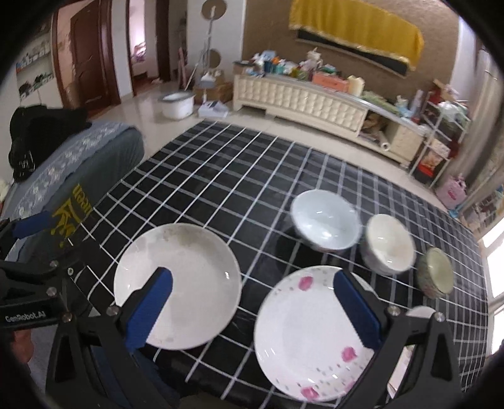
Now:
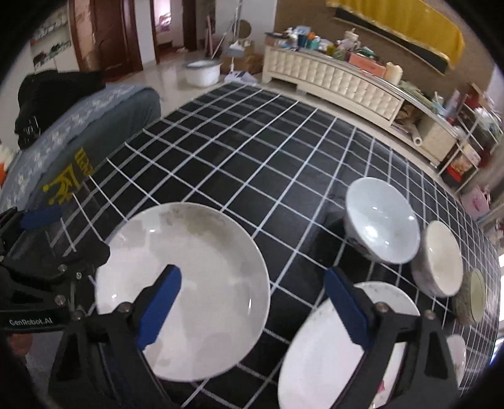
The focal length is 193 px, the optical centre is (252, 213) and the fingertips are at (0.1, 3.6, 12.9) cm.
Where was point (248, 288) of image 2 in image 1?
[225, 281]
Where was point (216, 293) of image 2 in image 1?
[202, 287]
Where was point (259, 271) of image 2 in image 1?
[233, 268]
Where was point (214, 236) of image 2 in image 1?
[199, 245]
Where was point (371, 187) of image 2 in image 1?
[314, 196]
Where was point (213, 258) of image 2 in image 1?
[198, 261]
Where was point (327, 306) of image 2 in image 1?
[282, 286]
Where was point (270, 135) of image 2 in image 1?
[237, 166]
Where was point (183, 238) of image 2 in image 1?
[177, 248]
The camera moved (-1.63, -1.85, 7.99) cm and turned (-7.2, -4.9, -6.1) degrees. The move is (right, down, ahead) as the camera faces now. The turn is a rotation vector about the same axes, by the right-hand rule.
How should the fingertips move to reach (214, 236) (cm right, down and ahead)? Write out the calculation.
Same point in image 1: (199, 245)
Lens distortion: small
With the camera's turn undone = (199, 245) rotated by (7.2, 4.9, 6.1) degrees = (215, 215)
Disparity in y = 215 - 236 = -21 px
Pixels from centre = 215 - 213 = 2 px
Depth = (focal length × move down - pixels from centre × move ahead) / disparity = (193 × (-1.85) - 2 × 7.99) / (-21) = (-357.05 - 15.98) / (-21) = -373.03 / (-21) = 17.8 cm
Right of the camera = (x - centre x) × depth / focal length = (214 - 252) × 17.8 / 193 = -3.5 cm
Down from the camera = (y - centre y) × depth / focal length = (236 - 213) × 17.8 / 193 = 2.1 cm
Offset = (right, down, depth) - fingertips = (-3.5, 2.1, 17.8) - (0.1, 3.6, 12.9) = (-3.6, -1.5, 4.9) cm
Between the fingers? no
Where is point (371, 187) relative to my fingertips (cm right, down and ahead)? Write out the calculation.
Same point in image 1: (314, 196)
Lens distortion: too large to triangulate
Depth by eye ≈ 20.2 cm
Right of the camera ≈ 14.6 cm
Down from the camera ≈ -3.3 cm
Offset = (right, down, depth) - fingertips = (14.6, -3.3, 20.2) - (0.1, 3.6, 12.9) = (14.5, -6.9, 7.3) cm
Between the fingers? no
